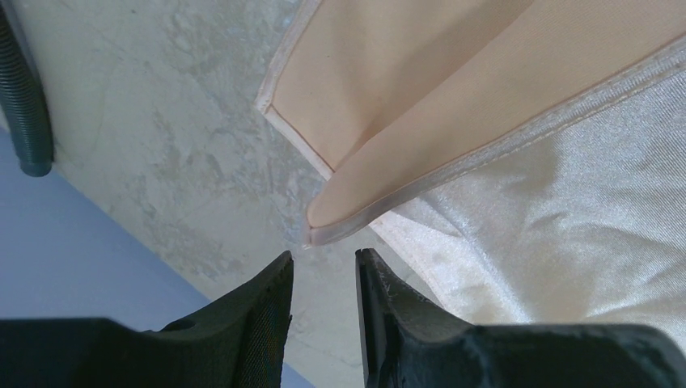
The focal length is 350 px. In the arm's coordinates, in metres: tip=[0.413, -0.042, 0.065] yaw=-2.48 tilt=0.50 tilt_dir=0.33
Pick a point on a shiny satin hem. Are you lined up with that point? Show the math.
Shiny satin hem: pixel (665, 62)
Where the gripper would land: (346, 233)
Error right in the image ≈ 0.087 m
Error up in the image ≈ 0.082 m
Image right, in the arm's axes = (cos(yaw), sin(yaw)) = (cos(-2.48), sin(-2.48)) = (-0.789, -0.614)
Image up, in the arm's axes = (-sin(yaw), cos(yaw)) = (0.614, -0.789)
Move = error right × image right + error up × image up = 0.087 × (-0.789, -0.614) + 0.082 × (0.614, -0.789) = (-0.018, -0.118) m
New position = tip + move = (0.413, -0.042) + (-0.018, -0.118) = (0.395, -0.160) m
Distance to move = √((-0.018)² + (-0.118)²) = 0.119 m
Lined up (within 0.02 m)? 0.119 ≥ 0.02, so no
